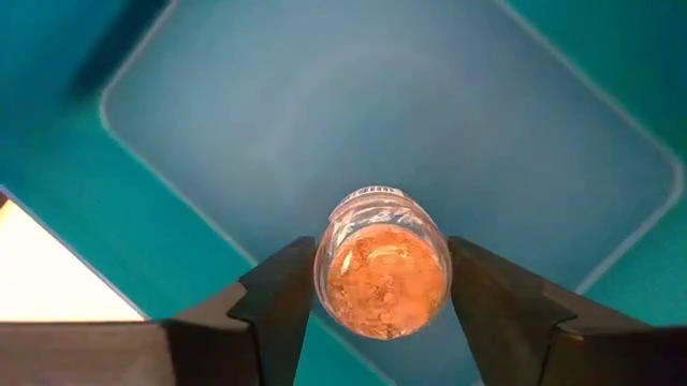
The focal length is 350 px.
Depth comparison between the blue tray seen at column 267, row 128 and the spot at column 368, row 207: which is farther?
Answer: blue tray seen at column 267, row 128
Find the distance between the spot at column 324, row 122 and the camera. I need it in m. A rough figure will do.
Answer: 0.16
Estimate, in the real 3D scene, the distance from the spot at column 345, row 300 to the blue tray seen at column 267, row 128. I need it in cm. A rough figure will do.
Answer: 10
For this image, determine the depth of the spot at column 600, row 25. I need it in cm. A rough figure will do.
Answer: 13
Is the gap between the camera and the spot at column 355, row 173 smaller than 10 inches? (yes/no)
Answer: yes
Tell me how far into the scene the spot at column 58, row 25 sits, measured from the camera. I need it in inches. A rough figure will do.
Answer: 5
